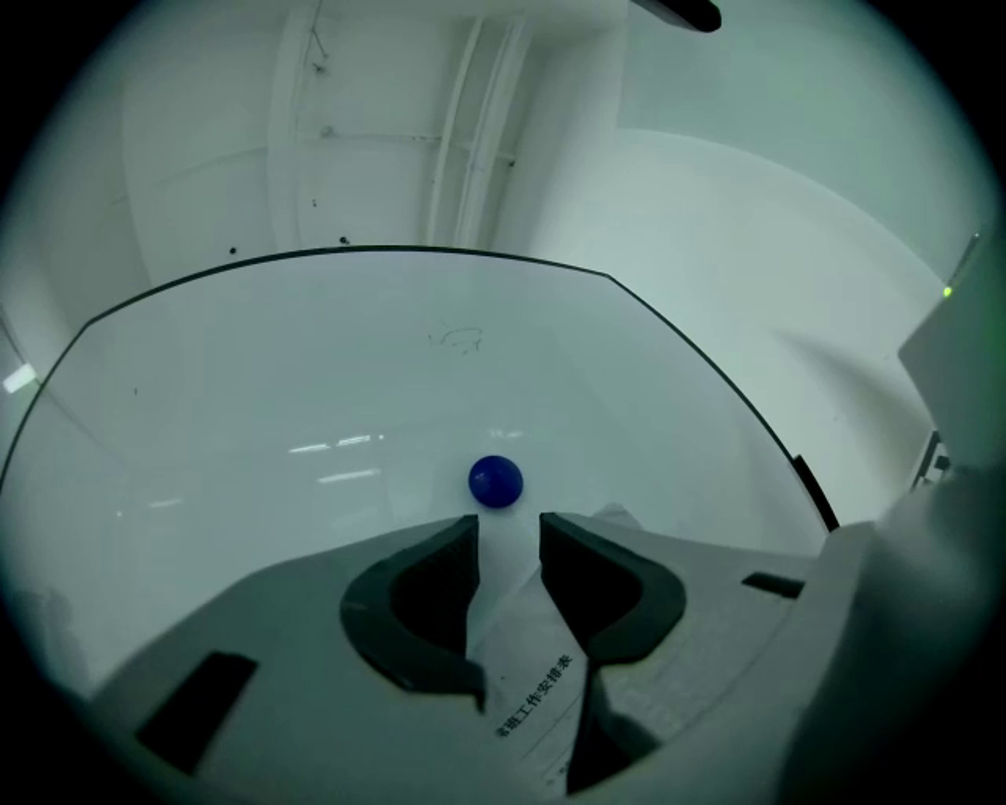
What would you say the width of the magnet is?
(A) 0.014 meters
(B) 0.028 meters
B
